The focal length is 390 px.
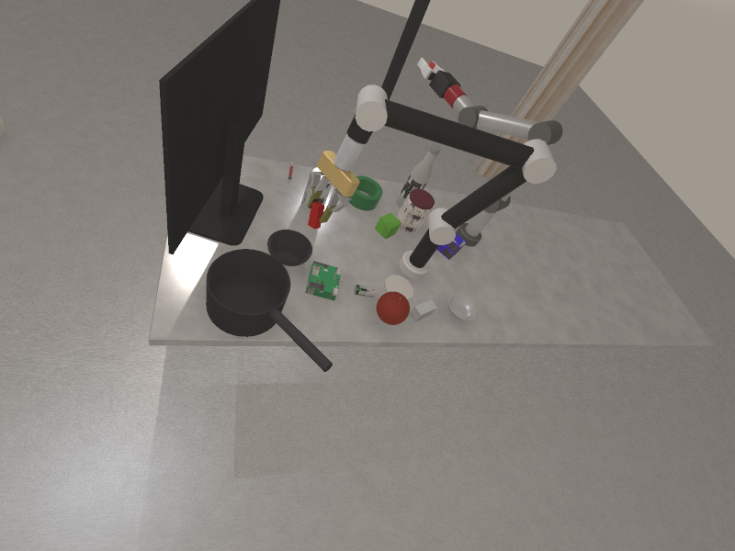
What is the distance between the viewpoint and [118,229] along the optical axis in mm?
1707

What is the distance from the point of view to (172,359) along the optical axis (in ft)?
4.788

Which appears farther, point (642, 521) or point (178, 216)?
point (642, 521)

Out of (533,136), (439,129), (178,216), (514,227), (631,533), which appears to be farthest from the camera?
(631,533)

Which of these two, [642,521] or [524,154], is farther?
[642,521]

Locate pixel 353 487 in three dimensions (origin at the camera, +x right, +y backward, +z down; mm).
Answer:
(-52, -1411, 767)

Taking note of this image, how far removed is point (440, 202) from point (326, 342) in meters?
0.737

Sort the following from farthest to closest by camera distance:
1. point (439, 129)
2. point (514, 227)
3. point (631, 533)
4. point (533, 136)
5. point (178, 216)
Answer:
1. point (631, 533)
2. point (514, 227)
3. point (533, 136)
4. point (439, 129)
5. point (178, 216)

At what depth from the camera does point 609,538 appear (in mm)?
1634

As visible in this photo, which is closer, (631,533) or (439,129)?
(439,129)

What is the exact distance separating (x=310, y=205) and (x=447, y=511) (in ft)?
4.126

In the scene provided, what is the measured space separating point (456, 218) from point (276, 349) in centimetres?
100.3

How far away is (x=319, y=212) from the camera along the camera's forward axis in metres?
0.984

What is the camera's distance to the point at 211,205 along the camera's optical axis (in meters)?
1.013

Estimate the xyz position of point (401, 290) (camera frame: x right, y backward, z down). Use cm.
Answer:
(9.2, -107.1, 4.2)

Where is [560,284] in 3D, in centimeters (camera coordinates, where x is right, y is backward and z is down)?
(67.2, -135.3, 3.0)

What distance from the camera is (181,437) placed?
1.319 meters

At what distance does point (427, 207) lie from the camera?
45.45 inches

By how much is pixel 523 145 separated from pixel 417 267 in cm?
41.9

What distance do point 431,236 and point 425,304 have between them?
17.9 centimetres

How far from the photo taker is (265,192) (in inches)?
44.26

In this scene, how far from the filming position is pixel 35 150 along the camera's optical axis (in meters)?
1.804

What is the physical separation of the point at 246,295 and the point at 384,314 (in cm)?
32.7
